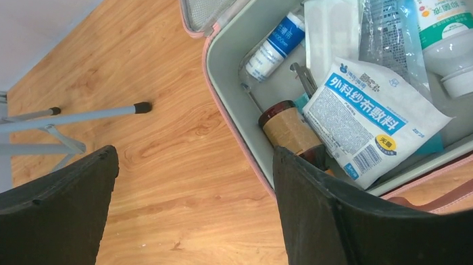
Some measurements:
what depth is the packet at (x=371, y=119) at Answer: 23.8 centimetres.
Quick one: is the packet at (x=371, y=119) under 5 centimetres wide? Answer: No.
